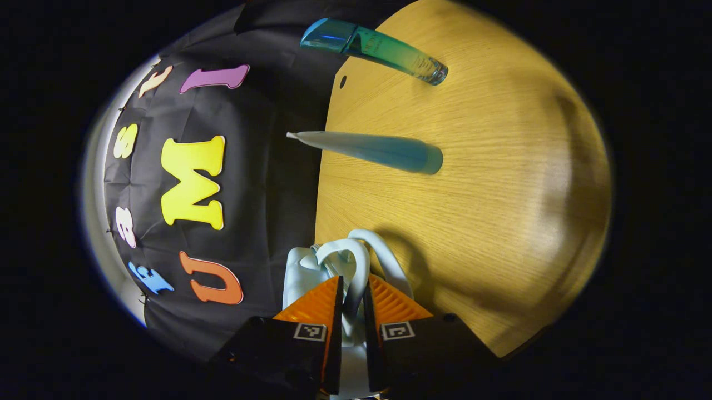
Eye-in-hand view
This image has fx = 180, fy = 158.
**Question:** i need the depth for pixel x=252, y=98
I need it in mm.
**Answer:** 438 millimetres

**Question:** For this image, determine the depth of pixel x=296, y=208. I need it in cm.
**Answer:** 58.7 centimetres

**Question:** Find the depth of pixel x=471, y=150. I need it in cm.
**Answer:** 12.3 centimetres

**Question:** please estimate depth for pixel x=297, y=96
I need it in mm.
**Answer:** 503 millimetres

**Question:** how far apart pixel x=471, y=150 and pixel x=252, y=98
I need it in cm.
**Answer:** 66.4 centimetres

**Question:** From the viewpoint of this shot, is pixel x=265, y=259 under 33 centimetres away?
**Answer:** no

